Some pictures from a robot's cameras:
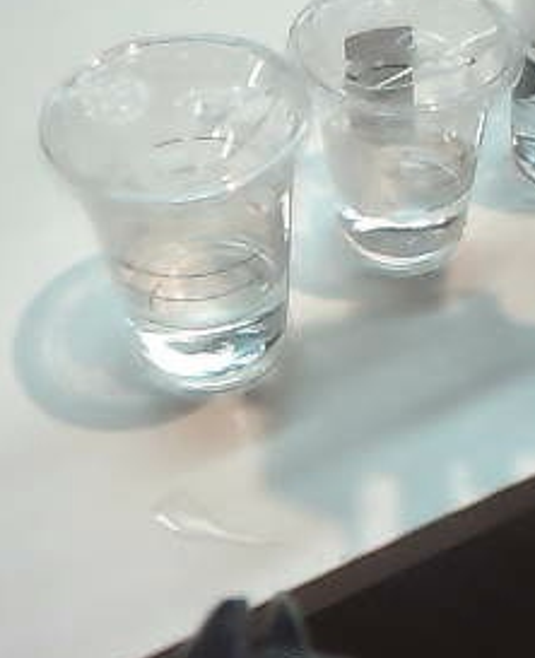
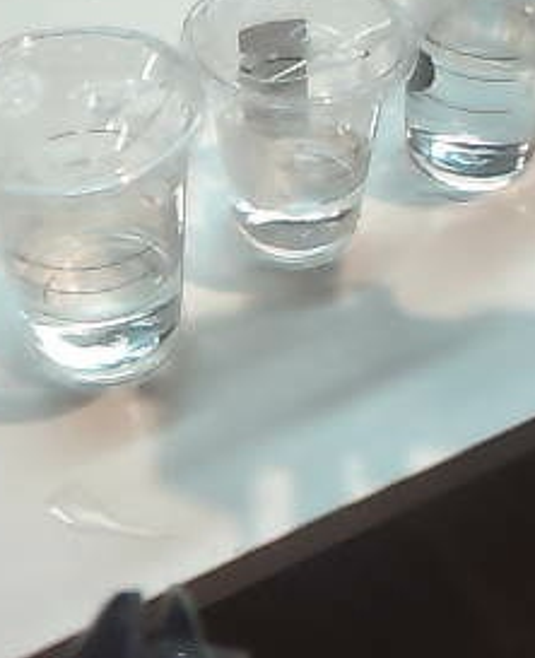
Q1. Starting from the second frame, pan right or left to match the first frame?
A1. left

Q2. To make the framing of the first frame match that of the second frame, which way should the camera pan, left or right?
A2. right

